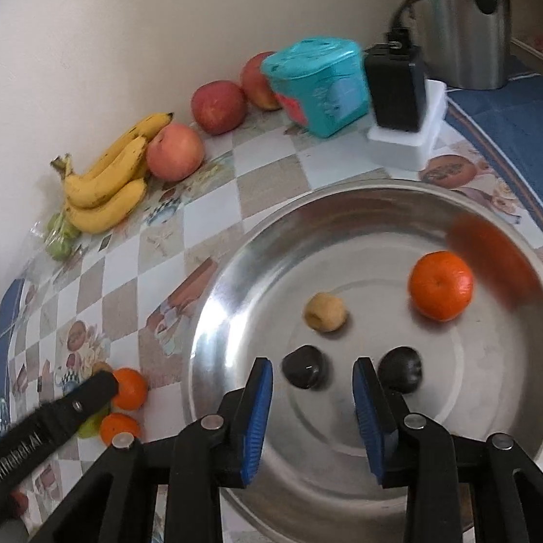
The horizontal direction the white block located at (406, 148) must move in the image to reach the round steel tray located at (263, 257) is left.
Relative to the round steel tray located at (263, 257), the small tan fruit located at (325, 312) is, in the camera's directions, 42 mm right, 36 mm down and 33 mm back.
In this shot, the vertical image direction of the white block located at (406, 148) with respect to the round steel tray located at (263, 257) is up.
